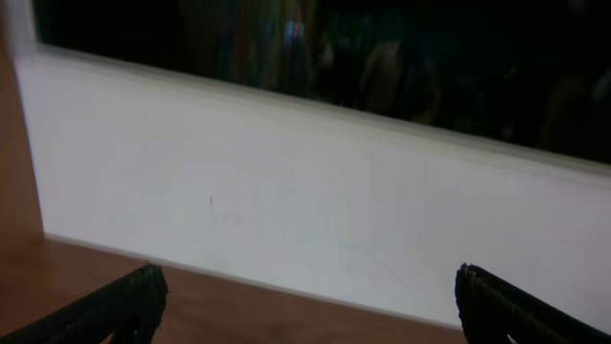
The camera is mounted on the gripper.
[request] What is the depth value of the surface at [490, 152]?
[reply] 51.0 cm
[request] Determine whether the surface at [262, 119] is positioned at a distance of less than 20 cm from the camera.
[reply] no
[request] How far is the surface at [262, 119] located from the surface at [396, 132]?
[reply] 22.5 cm
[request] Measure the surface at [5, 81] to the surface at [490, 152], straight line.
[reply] 82.0 cm
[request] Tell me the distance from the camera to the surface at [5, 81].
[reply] 51.7 cm
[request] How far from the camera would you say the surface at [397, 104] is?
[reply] 53.1 cm
